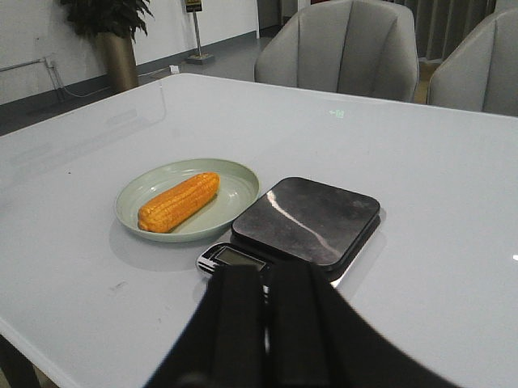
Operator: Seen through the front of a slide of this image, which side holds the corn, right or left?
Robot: Left
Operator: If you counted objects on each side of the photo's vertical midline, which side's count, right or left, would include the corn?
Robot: Left
